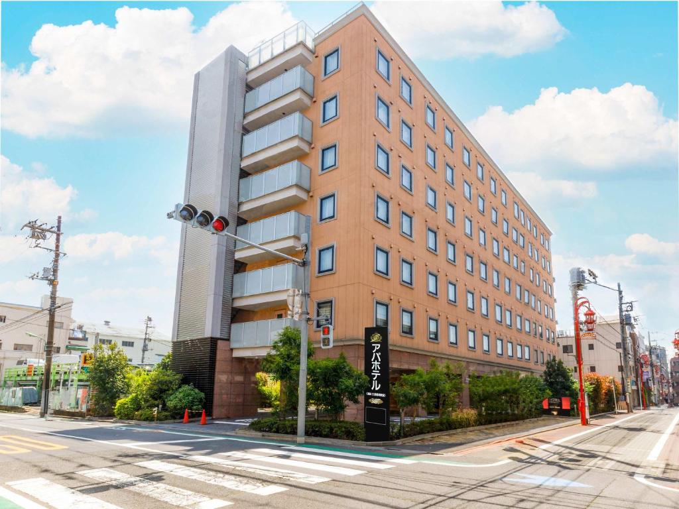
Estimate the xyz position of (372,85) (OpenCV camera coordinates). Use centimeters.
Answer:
(199, -1008, 2891)

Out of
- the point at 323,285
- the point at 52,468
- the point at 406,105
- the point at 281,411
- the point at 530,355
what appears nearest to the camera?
the point at 52,468

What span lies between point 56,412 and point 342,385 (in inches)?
1131

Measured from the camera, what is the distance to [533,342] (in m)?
54.0

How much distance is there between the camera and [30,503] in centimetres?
859

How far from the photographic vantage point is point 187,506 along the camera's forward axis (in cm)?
841

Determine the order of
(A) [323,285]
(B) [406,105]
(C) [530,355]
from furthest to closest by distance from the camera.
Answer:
(C) [530,355], (B) [406,105], (A) [323,285]

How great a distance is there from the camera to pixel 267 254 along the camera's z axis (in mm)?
29797

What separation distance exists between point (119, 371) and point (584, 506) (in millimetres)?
29697

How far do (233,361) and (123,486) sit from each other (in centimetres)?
2073

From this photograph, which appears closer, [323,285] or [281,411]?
[281,411]

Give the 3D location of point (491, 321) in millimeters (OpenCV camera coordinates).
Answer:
(13314, 5856, 42688)

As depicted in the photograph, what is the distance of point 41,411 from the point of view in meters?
35.7

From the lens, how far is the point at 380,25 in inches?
1205

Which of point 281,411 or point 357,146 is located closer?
point 281,411

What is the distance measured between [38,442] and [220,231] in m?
11.4

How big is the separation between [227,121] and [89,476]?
1015 inches

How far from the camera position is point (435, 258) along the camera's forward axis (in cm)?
3428

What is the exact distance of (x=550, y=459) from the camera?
607 inches

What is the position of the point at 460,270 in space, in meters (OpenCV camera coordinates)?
(9.51, 1.22, 38.16)

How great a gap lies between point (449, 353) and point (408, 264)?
797 centimetres

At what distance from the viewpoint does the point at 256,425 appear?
20828 mm

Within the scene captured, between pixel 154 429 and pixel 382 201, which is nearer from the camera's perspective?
pixel 154 429
